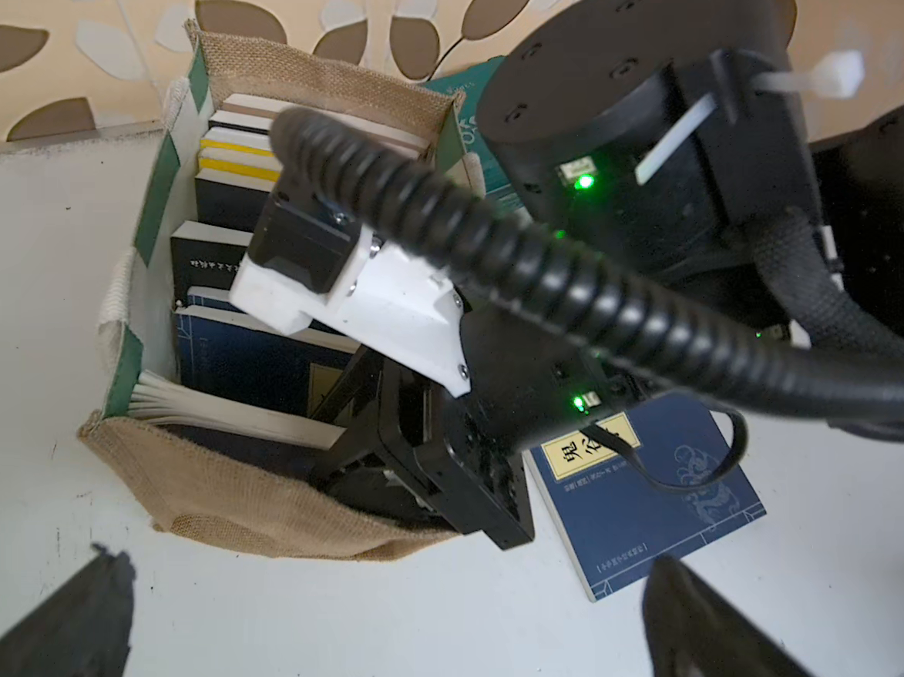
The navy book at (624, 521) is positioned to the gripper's right.
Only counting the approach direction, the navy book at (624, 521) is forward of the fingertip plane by 24.6 centimeters.
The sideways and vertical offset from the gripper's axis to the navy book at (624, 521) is 20.2 centimeters right and 27.4 centimeters down.
